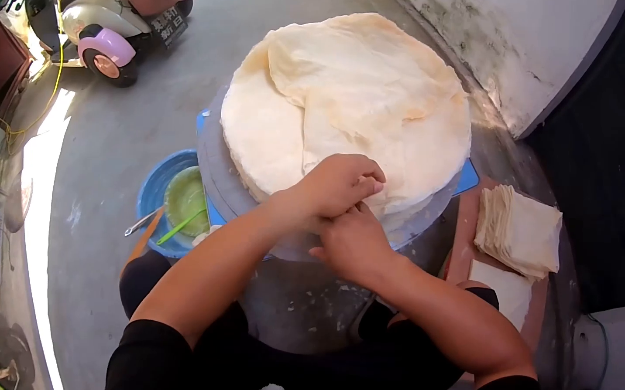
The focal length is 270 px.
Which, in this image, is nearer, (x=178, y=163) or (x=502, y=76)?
(x=178, y=163)

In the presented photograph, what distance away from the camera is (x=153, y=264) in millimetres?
388

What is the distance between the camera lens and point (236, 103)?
0.49 m

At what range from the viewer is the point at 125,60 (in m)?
0.91

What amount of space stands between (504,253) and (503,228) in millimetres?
62

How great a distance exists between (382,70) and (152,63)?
1.28 m

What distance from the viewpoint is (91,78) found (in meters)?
1.12

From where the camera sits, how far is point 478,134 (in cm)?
102.5

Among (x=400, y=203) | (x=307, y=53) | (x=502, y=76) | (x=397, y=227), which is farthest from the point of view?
(x=502, y=76)

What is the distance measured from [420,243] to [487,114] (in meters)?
0.75

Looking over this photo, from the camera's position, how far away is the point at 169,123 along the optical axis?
98.3cm

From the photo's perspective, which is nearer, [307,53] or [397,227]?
[397,227]

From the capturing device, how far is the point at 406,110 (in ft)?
1.64

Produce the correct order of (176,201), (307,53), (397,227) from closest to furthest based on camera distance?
1. (397,227)
2. (307,53)
3. (176,201)

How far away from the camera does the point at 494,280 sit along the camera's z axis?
0.58m

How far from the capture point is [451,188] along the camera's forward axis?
1.735 ft

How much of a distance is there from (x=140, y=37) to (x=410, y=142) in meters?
1.39

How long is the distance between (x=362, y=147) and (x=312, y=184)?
162 mm

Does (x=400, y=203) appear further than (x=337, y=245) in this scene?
Yes

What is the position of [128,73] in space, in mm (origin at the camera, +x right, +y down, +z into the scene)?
(-915, -596, 1002)

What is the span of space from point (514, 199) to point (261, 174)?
627mm

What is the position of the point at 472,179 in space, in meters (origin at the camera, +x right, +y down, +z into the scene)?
(0.377, -0.032, 0.551)

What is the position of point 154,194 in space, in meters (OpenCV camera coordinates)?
(-0.529, 0.002, 0.795)
